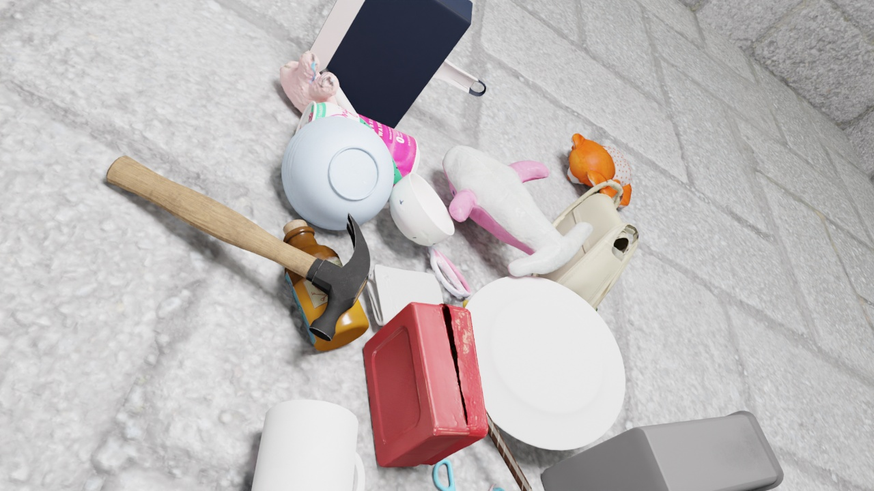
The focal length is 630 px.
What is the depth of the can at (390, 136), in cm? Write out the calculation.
Endpoints: (306, 107), (415, 168)
Actual size ≈ 17.8 cm
Apparent size = √((415 - 306)² + (168 - 107)²) = 125 px
Depth = focal length × actual size / apparent size = 630 × 17.8 / 125 = 89.7 cm
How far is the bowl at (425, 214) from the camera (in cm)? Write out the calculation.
Endpoints: (402, 177), (439, 242)
Actual size ≈ 10.4 cm
Apparent size = √((439 - 402)² + (242 - 177)²) = 75 px
Depth = focal length × actual size / apparent size = 630 × 10.4 / 75 = 87.4 cm
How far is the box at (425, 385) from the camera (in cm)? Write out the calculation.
Endpoints: (424, 303), (424, 464)
Actual size ≈ 18.2 cm
Apparent size = 464 - 303 = 161 px
Depth = focal length × actual size / apparent size = 630 × 18.2 / 161 = 71.2 cm
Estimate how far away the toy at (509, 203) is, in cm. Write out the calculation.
Endpoints: (450, 149), (566, 263)
Actual size ≈ 25.0 cm
Apparent size = √((566 - 450)² + (263 - 149)²) = 163 px
Depth = focal length × actual size / apparent size = 630 × 25.0 / 163 = 96.6 cm
